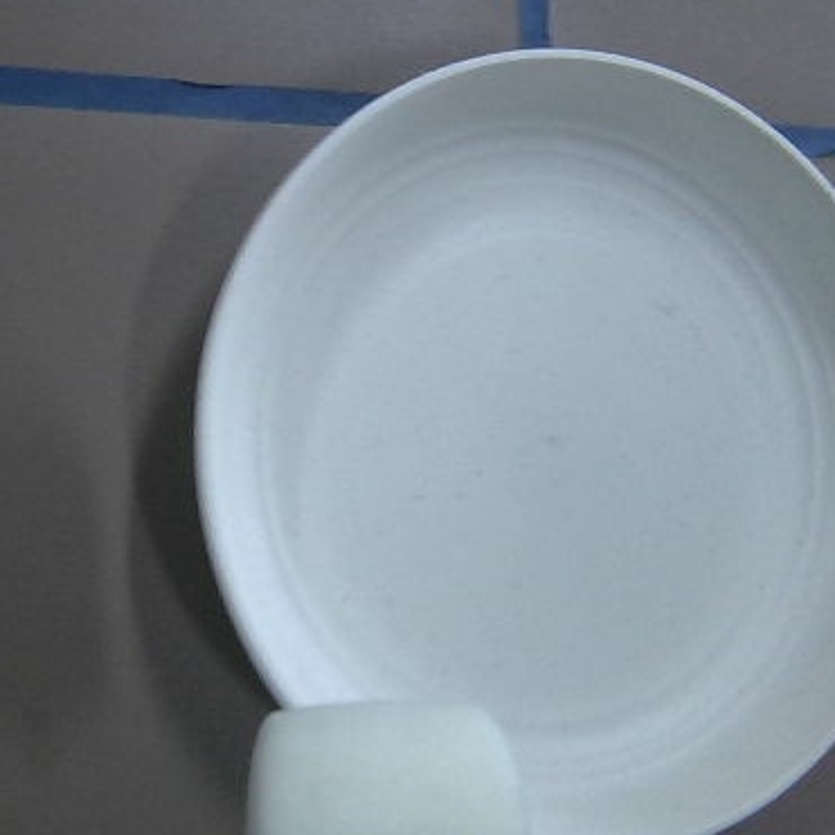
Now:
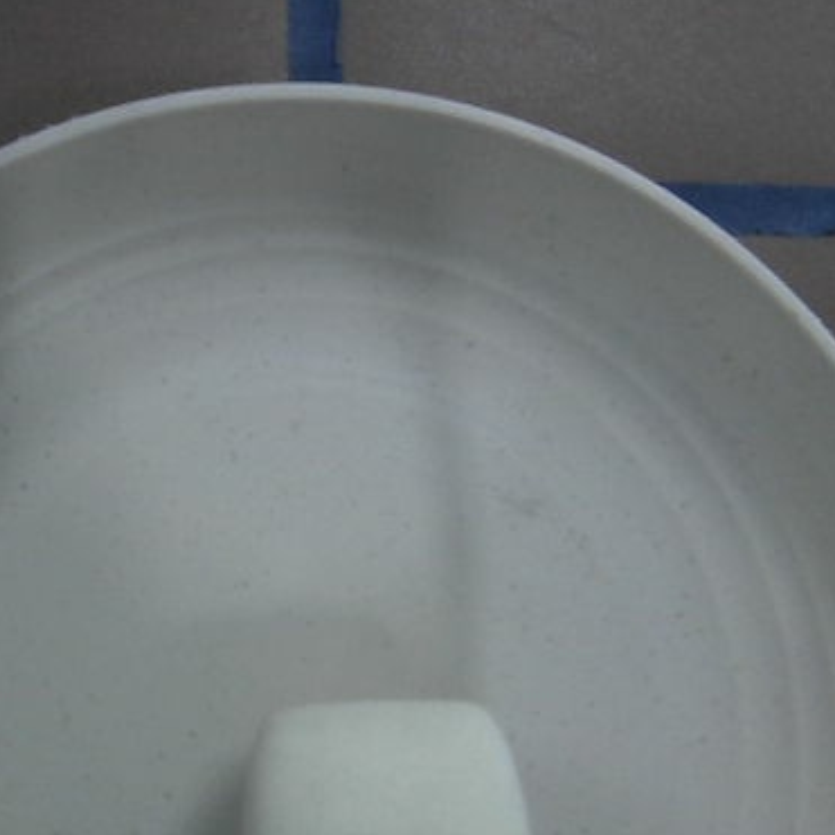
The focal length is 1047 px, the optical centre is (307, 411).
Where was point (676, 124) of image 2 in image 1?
[741, 85]
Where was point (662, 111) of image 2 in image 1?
[733, 76]
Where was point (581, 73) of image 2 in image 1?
[688, 50]
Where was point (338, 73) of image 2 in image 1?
[550, 42]
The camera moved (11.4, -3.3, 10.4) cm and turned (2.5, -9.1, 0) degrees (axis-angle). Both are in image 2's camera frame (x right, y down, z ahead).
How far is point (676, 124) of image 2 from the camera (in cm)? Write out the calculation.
Same point in image 1: (741, 85)
Lens distortion: small
Corrected for the turn = (741, 85) rotated by (-2.5, 9.1, 0) degrees = (944, 110)
Shift in x = 944 − 676 = 268 px
Pixels from centre = 944 − 307 = 637 px
Depth = (focal length × move right − pixels from centre × move ahead) ÷ shift = (1047 × 11.4 − 637 × 10.4) ÷ 268 = (11935.8 − 6624.8) ÷ 268 = 5311 ÷ 268 = 19.8 cm
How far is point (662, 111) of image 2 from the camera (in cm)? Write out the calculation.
Same point in image 1: (733, 76)
Lens distortion: small
Corrected for the turn = (733, 76) rotated by (-2.5, 9.1, 0) degrees = (934, 100)
Shift in x = 934 − 662 = 272 px
Pixels from centre = 934 − 307 = 627 px
Depth = (focal length × move right − pixels from centre × move ahead) ÷ shift = (1047 × 11.4 − 627 × 10.4) ÷ 272 = (11935.8 − 6520.8) ÷ 272 = 5415 ÷ 272 = 19.9 cm
